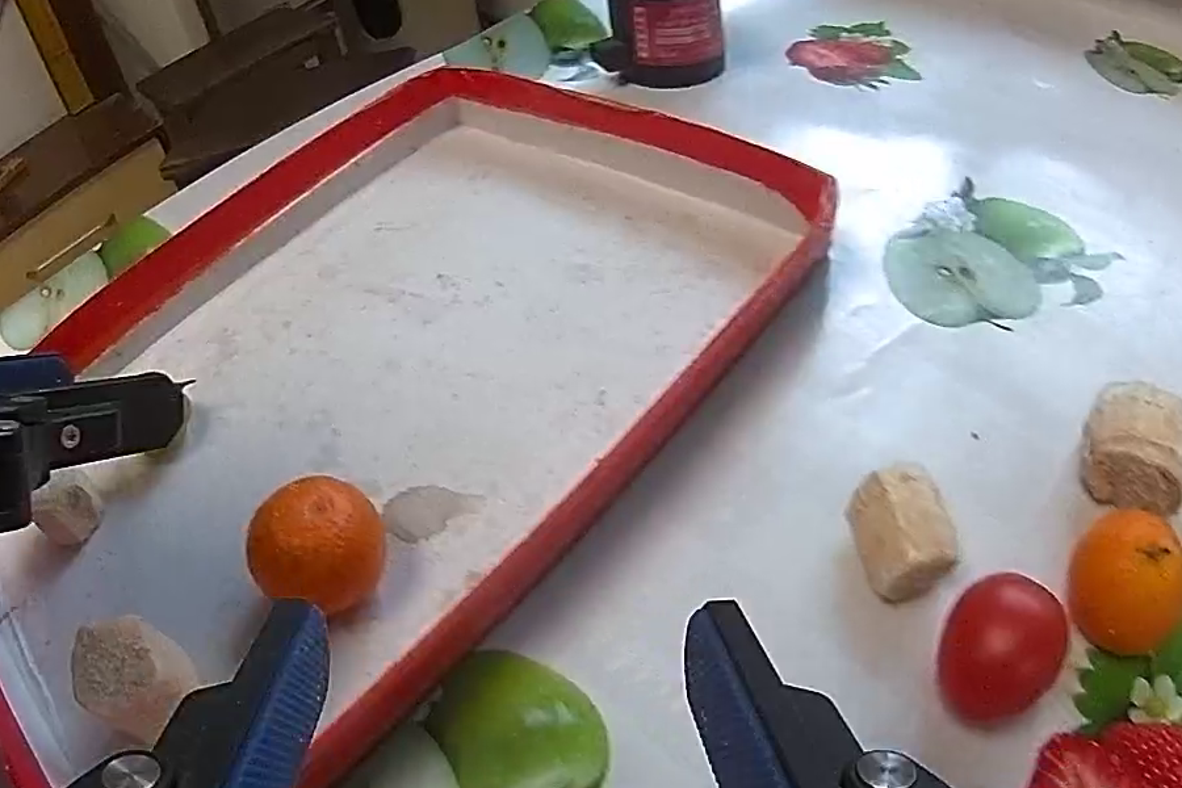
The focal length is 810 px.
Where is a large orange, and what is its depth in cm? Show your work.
Location: (317, 537)
Edge pixels: (250, 521), (384, 562)
Apparent size = √((384 − 250)² + (562 − 521)²) = 140 px
Actual size ≈ 3.6 cm
Distance = focal length × actual size ÷ apparent size = 810 × 3.6 ÷ 140 = 20.8 cm
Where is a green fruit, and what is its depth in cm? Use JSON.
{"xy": [514, 728], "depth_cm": 18.0}
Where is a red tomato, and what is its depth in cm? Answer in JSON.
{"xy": [1002, 644], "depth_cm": 14.2}
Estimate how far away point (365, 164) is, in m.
0.347
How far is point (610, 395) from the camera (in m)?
0.240
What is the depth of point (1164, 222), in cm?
24.4
